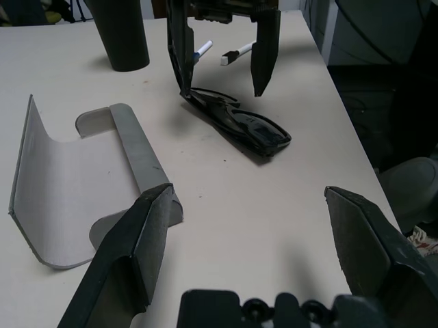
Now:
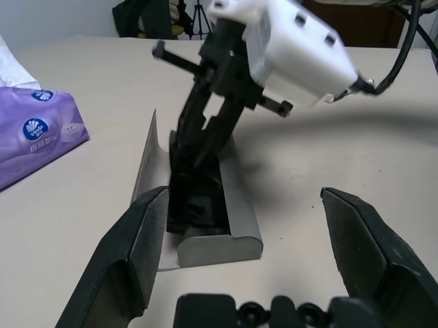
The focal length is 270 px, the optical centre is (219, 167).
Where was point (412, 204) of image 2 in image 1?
[308, 138]
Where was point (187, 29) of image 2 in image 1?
[66, 16]
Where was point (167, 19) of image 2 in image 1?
[36, 5]
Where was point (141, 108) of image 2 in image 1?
[21, 104]
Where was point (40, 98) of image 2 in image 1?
out of view
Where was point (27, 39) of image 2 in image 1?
out of view
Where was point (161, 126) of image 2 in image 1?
[50, 117]
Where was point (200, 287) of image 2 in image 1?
hidden
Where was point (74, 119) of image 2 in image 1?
out of view
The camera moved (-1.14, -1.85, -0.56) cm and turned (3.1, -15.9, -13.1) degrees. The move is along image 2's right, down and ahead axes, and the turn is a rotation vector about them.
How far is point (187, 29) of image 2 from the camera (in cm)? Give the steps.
In image 1: (66, 16)
Lens distortion: small
With the camera's turn undone = (66, 16) rotated by (-3.1, 15.9, 13.1) degrees = (187, 28)
Parallax in y = 28 − 29 = -1 px, too small to triangulate
Depth by eye ≈ 188.5 cm
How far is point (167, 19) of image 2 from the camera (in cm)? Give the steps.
In image 1: (36, 5)
Lens distortion: small
With the camera's turn undone = (36, 5) rotated by (-3.1, 15.9, 13.1) degrees = (165, 17)
Parallax in x = 165 − 167 = -2 px, too small to triangulate
Depth by eye ≈ 158.9 cm
